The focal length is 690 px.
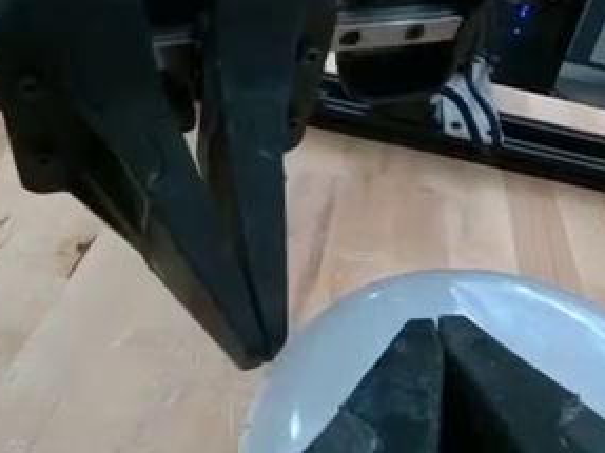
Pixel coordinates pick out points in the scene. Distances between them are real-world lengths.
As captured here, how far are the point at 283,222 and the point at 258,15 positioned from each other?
4.9 centimetres

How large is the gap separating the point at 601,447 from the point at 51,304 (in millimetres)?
330

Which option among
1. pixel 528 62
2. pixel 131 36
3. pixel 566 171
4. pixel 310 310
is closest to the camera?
pixel 131 36

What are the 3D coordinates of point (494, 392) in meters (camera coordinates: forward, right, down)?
(0.074, 0.022, 0.019)

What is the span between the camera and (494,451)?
0.070 m

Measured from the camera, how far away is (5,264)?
37.2 cm

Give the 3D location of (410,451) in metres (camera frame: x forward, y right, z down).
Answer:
(0.063, 0.010, 0.021)

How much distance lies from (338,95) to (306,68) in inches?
15.14

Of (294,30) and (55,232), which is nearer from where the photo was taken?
(294,30)

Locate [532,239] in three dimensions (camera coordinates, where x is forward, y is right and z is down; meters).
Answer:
(0.469, 0.163, 0.009)

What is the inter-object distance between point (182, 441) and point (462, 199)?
28.7 cm

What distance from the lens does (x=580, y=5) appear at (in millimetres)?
2151

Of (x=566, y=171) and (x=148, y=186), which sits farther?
(x=566, y=171)

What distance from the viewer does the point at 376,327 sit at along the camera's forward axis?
0.492ft

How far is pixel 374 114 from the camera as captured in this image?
551 mm

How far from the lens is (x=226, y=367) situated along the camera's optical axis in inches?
13.26

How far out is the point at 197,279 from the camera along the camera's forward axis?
14.1cm

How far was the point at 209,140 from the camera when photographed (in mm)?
158

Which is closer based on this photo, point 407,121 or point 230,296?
point 230,296

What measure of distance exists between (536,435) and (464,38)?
0.541ft

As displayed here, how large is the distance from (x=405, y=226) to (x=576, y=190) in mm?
174

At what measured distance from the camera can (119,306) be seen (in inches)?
14.13

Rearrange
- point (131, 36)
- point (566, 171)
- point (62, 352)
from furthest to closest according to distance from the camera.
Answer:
point (566, 171)
point (62, 352)
point (131, 36)
